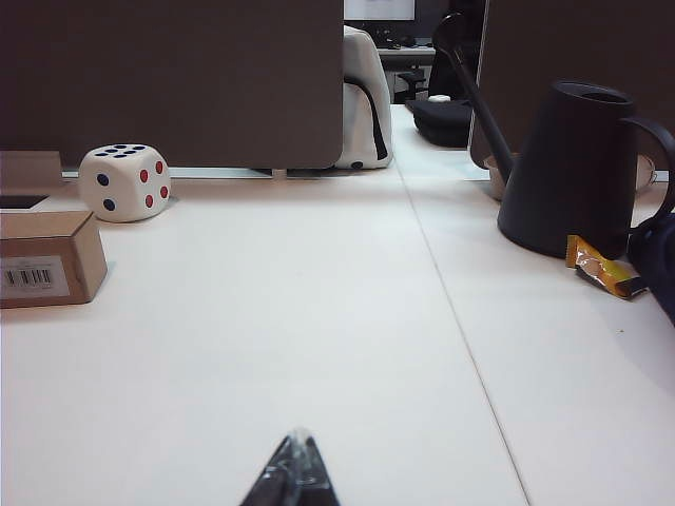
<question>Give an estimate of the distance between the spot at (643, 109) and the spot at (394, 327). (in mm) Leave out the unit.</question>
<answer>551</answer>
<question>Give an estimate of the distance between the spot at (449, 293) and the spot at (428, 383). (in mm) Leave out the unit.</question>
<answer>133</answer>
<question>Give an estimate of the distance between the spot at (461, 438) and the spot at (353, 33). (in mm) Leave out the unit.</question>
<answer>621</answer>
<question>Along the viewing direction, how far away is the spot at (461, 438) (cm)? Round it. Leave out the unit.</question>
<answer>31</answer>
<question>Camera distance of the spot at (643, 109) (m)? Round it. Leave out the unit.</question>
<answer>0.69</answer>
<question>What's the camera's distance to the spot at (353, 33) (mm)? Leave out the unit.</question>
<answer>731</answer>
